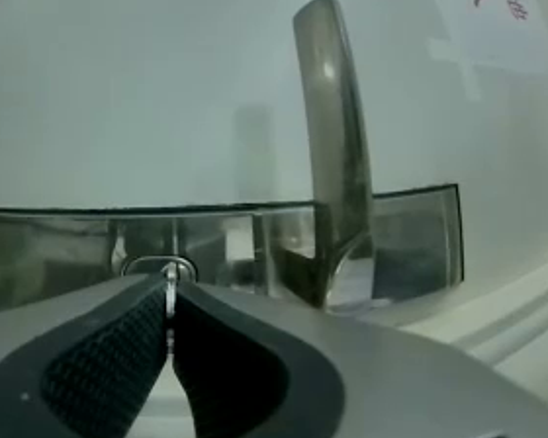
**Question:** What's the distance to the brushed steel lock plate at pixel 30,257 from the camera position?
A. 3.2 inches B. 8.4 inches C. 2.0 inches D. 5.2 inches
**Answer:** D

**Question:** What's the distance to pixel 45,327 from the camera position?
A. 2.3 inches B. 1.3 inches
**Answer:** A

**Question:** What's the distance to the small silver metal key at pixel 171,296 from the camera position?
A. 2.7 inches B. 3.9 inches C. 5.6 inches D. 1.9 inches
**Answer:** B

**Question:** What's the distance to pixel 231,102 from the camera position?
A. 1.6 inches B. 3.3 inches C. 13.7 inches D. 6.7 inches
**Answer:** D

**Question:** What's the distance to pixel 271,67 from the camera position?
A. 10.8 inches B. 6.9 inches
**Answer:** B

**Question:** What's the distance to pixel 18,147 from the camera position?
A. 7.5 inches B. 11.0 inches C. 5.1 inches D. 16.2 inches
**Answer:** C

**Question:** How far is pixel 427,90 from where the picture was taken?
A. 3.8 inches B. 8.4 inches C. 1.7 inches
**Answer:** B

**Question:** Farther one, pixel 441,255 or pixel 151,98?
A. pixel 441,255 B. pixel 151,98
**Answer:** A

